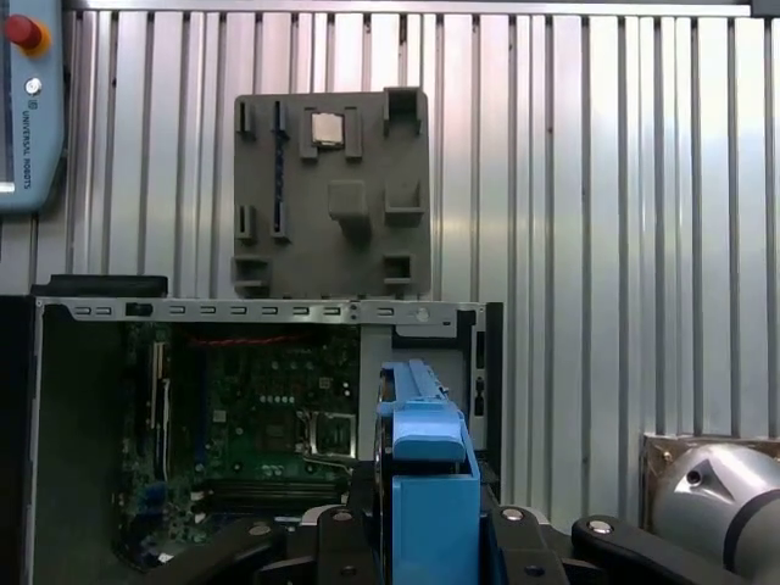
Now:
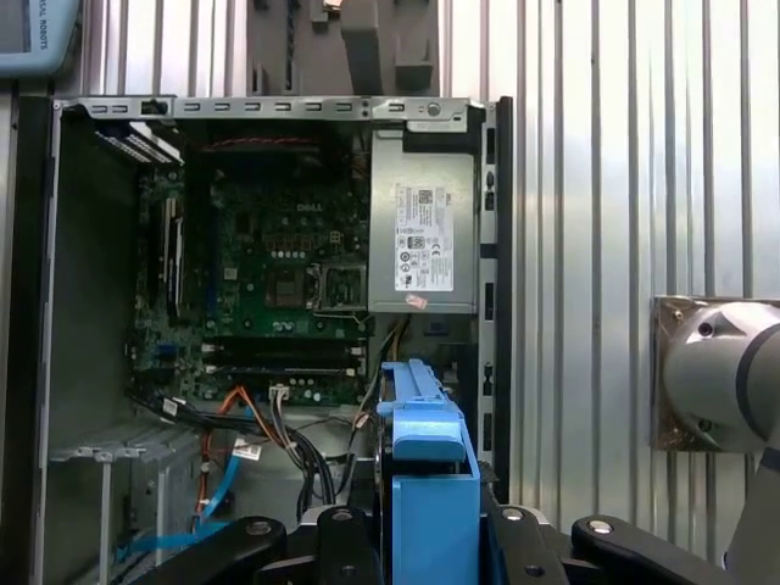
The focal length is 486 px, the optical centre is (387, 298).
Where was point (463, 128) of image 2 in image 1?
[453, 333]
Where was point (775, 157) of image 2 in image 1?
[763, 293]
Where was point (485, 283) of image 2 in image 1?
hidden
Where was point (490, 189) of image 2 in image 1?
[480, 394]
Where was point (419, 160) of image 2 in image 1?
[409, 353]
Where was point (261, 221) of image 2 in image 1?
[250, 363]
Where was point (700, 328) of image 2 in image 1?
[689, 475]
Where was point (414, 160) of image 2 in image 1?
[404, 353]
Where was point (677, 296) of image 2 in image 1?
[666, 437]
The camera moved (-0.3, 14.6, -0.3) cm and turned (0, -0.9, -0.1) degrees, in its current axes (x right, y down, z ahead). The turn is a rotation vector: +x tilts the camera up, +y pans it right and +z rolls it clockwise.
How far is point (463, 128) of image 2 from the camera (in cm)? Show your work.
Match in image 1: (453, 333)
Lens distortion: small
Without the rotation = (453, 333) rotated by (0, 0.9, 0.1) degrees = (461, 333)
Disparity in y = 333 - 128 = 205 px
Pixels from centre = 333 - 298 = 35 px
Depth = (focal length × move down - pixels from centre × move ahead) / disparity = (486 × 14.6 - 35 × (-0.3)) / 205 = (7095.6 - (-10.5)) / 205 = 7106.1 / 205 = 34.7 cm
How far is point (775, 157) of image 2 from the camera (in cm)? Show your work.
Match in image 1: (763, 293)
Lens distortion: small
Without the rotation = (763, 293) rotated by (0, 0.9, 0.1) degrees = (775, 294)
Disparity in y = 294 - 157 = 137 px
Pixels from centre = 294 - 298 = -4 px
Depth = (focal length × move down - pixels from centre × move ahead) / disparity = (486 × 14.6 - (-4) × (-0.3)) / 137 = (7095.6 - 1.2) / 137 = 7094.4 / 137 = 51.8 cm
